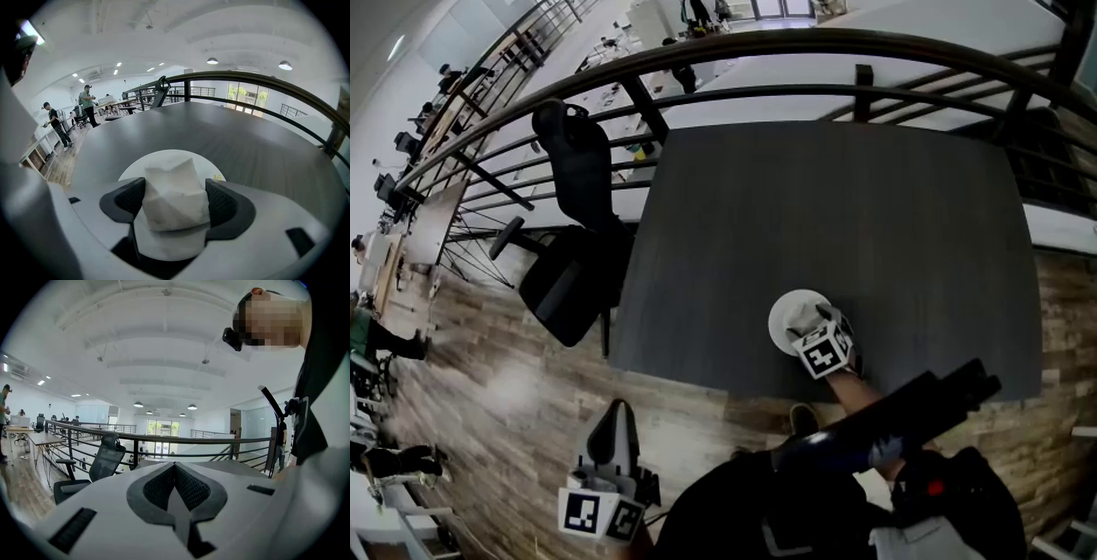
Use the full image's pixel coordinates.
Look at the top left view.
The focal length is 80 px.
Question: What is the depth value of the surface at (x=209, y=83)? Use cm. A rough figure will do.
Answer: 579 centimetres

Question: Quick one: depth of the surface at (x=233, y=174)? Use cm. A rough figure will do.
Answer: 12 centimetres

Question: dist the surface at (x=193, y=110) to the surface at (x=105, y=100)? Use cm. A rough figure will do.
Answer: 386 centimetres

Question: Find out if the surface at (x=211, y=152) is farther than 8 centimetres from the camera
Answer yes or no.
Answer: yes

